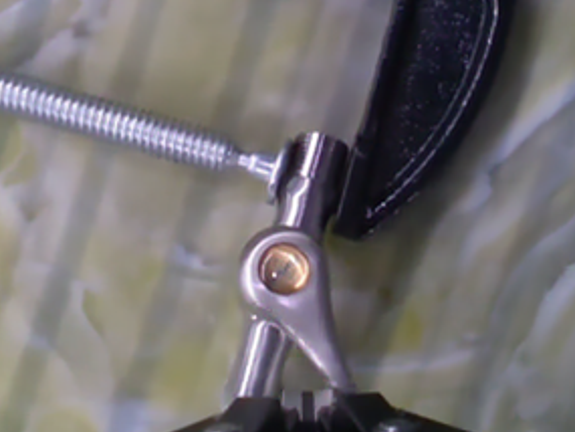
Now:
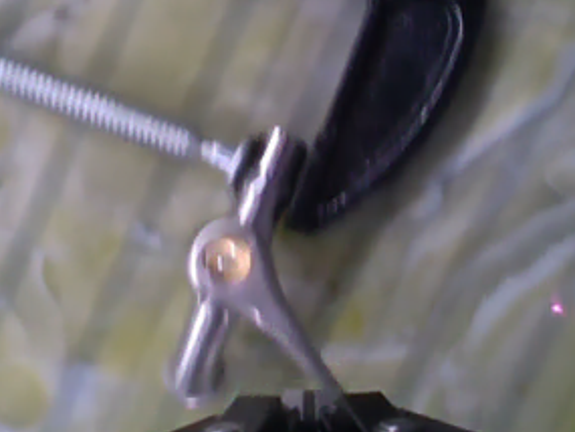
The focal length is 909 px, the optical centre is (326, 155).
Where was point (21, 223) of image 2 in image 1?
[55, 254]
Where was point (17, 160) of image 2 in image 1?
[45, 189]
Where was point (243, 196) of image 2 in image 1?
[286, 206]
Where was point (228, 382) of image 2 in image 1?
hidden
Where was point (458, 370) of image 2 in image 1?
[525, 366]
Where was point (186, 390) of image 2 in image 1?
hidden
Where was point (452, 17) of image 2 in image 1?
out of view
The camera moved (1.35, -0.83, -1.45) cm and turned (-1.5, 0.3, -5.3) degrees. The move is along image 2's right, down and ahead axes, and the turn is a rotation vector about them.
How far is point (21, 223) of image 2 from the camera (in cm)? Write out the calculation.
In image 1: (55, 254)
Lens distortion: small
Corrected for the turn = (55, 254) rotated by (1.5, -0.3, 5.3) degrees = (44, 205)
Parallax in x = 44 - 21 = 23 px
Pixels from centre = 44 - 326 = -282 px
Depth = (focal length * move right - pixels from centre * move ahead) / parallax = (909 * 1.35 - (-282) * (-1.45)) / 23 = (1227.15 - 408.9) / 23 = 818.25 / 23 = 35.6 cm
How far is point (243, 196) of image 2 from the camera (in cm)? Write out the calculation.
In image 1: (286, 206)
Lens distortion: small
Corrected for the turn = (286, 206) rotated by (1.5, -0.3, 5.3) degrees = (278, 178)
Parallax in x = 278 - 243 = 35 px
Pixels from centre = 278 - 326 = -48 px
Depth = (focal length * move right - pixels from centre * move ahead) / parallax = (909 * 1.35 - (-48) * (-1.45)) / 35 = (1227.15 - 69.6) / 35 = 1157.55 / 35 = 33.1 cm
